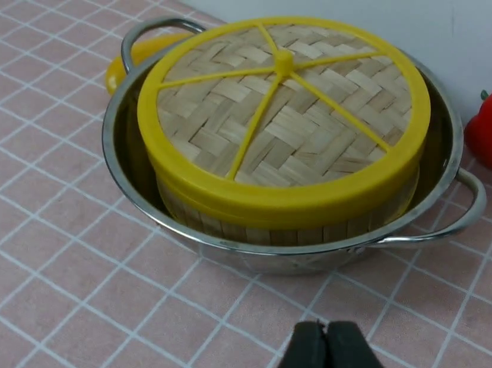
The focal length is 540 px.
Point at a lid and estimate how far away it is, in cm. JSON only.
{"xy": [284, 143], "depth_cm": 37.7}
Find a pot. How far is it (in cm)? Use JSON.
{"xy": [273, 259], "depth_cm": 35.6}
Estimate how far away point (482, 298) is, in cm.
41.3
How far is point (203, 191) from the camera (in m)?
0.355
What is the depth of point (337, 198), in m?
0.355
